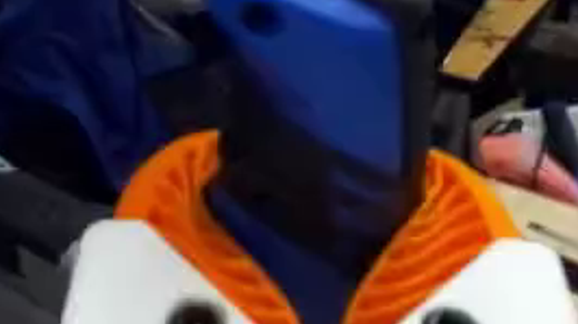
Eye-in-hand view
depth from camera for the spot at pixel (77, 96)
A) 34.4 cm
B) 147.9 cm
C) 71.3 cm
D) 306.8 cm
B

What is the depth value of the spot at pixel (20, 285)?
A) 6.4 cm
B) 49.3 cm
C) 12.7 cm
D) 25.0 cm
B

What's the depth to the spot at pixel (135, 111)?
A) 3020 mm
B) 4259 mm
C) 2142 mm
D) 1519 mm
D

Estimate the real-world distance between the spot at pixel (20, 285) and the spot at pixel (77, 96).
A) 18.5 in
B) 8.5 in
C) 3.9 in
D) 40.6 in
D

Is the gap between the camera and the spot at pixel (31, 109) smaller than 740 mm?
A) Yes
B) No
B

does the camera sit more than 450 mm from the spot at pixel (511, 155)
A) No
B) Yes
B

